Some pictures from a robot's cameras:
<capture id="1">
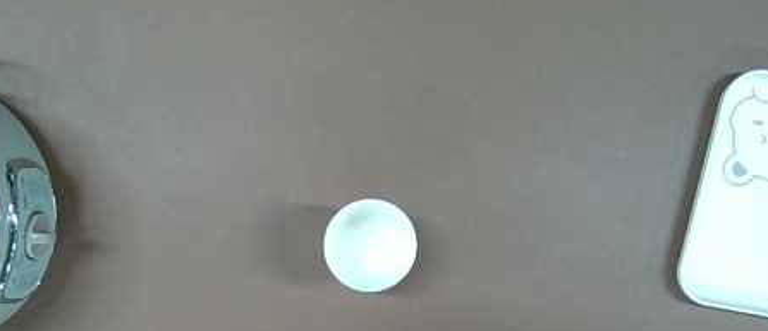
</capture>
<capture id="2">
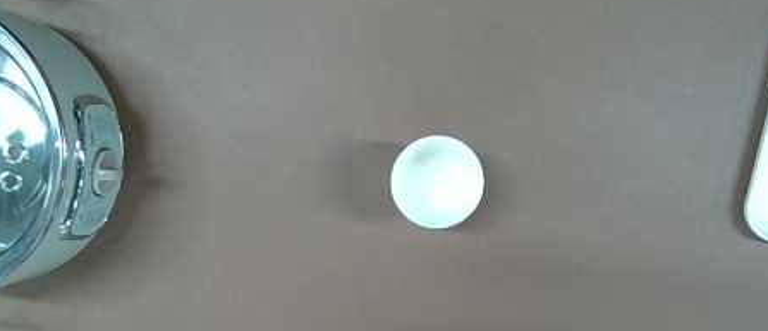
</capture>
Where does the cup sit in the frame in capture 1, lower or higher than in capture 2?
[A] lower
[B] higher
A
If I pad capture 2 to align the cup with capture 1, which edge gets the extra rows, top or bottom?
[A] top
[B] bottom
A
